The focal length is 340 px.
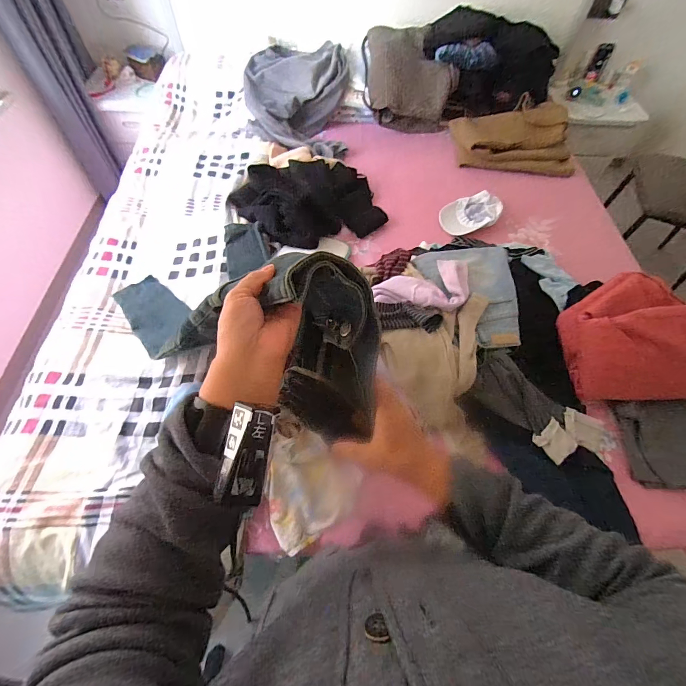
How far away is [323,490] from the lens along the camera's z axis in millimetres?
754

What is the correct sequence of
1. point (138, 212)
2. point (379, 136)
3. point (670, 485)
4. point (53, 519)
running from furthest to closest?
point (379, 136)
point (138, 212)
point (670, 485)
point (53, 519)

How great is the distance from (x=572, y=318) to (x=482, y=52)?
1154 millimetres

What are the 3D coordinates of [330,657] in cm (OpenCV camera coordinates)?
(-0.6, 16.4, 17.9)

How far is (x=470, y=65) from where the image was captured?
4.476 ft

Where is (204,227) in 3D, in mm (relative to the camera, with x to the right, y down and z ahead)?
(-433, -361, 1077)

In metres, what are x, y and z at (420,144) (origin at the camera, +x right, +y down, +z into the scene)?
(0.330, -0.840, 1.456)

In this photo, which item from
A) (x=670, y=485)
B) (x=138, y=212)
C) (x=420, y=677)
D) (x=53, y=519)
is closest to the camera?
(x=420, y=677)

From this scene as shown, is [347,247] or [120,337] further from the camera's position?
[347,247]

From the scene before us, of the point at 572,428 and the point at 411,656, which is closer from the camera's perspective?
the point at 411,656

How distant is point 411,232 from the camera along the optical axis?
1219mm

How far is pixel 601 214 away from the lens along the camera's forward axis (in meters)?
1.242

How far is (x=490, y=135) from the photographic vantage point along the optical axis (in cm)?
135.6

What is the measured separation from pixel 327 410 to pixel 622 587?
332mm

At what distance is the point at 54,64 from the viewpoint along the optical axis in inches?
52.70

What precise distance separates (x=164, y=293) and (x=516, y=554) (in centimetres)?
95.5

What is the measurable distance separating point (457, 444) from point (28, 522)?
2.884ft

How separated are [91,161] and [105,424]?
4.517ft

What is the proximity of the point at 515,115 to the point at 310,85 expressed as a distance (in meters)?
0.808

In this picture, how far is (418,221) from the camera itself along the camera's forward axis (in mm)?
1250

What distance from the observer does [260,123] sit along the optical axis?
1327mm

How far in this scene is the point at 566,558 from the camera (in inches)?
11.66

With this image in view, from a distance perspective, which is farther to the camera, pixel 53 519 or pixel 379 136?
pixel 379 136
